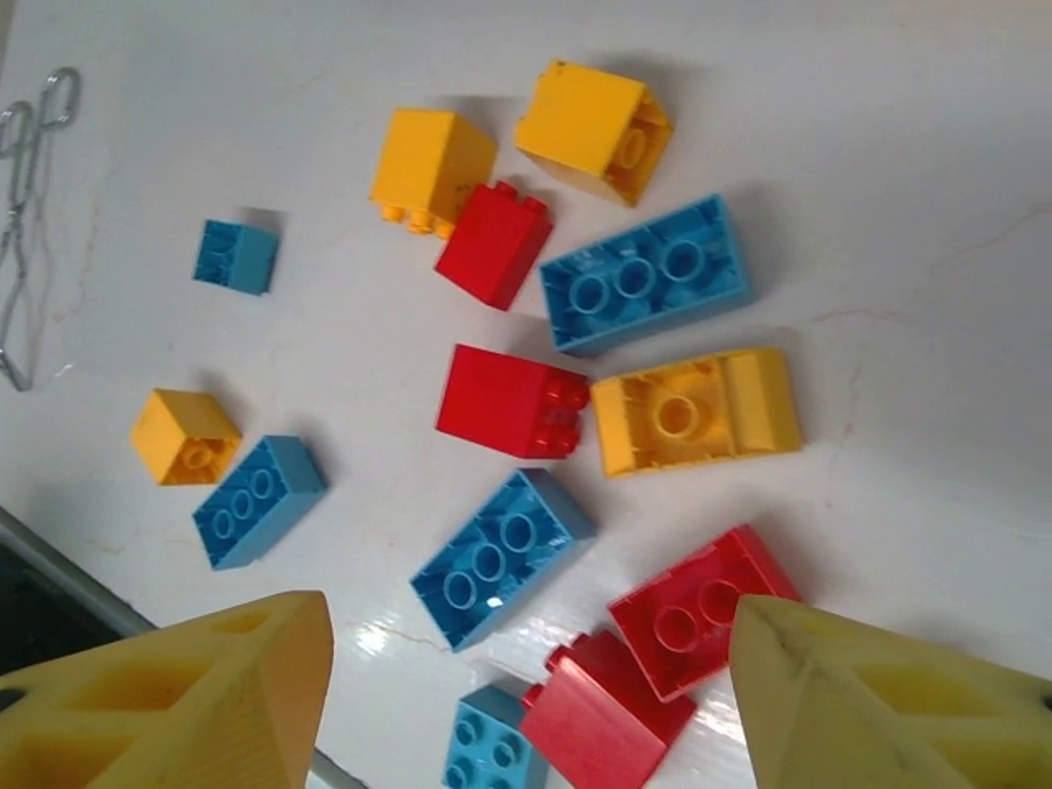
Scanning the image from right to left, is the small blue lego at (275, 484) passed before the yellow lego at (710, 410)? Format: JSON -> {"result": "no"}
If the camera were pointing due north, would the small blue lego at (275, 484) be west or east of the blue brick at (663, 275)? Format: JSON -> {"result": "west"}
If the yellow lego at (710, 410) were pushed directly away from the centre of the photo, which way would it move in the image, left or right? Format: JSON -> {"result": "right"}
